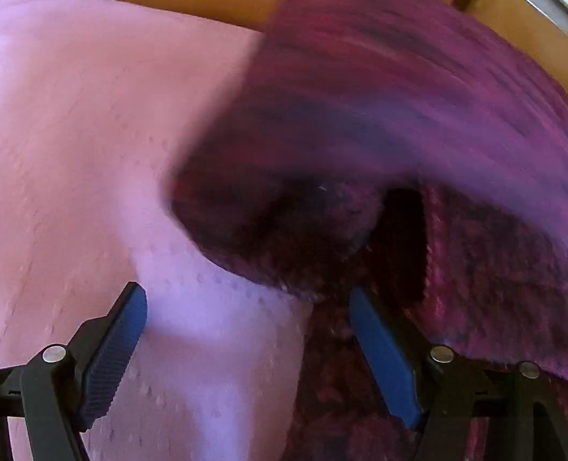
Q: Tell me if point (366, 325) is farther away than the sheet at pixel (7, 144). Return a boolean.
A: False
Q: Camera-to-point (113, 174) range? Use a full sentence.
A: Point (113, 174) has a depth from the camera of 159 millimeters.
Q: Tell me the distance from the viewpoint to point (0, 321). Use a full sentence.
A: Looking through the camera, point (0, 321) is about 104 millimeters away.
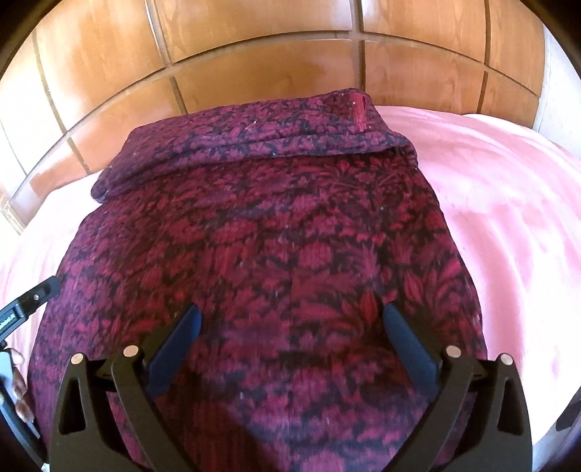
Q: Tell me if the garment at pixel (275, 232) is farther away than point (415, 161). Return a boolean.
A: False
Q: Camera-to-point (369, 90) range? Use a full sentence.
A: Point (369, 90) has a depth from the camera of 403 millimeters.
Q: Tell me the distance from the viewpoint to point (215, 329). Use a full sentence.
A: Looking through the camera, point (215, 329) is about 103 millimeters away.
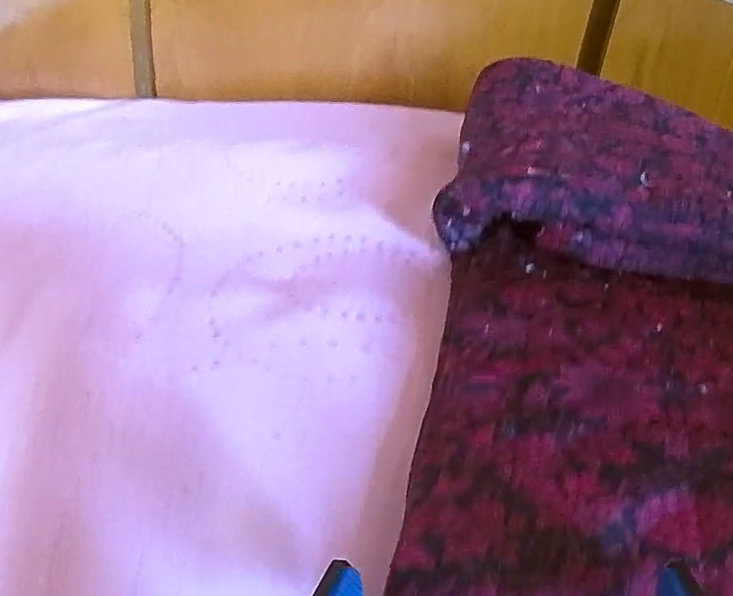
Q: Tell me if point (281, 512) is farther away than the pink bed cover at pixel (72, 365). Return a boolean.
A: False
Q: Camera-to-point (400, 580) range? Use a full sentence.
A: Point (400, 580) has a depth from the camera of 118 millimeters.
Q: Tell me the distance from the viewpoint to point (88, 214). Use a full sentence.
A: Looking through the camera, point (88, 214) is about 306 millimeters away.
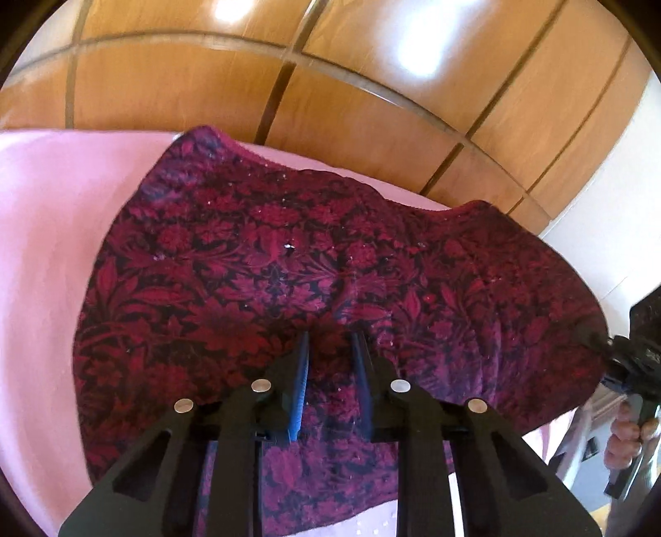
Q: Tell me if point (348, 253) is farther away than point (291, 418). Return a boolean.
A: True
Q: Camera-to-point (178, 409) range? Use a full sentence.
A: Point (178, 409) has a depth from the camera of 67 millimeters.
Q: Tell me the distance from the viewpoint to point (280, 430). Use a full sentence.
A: Looking through the camera, point (280, 430) is about 66 millimeters away.
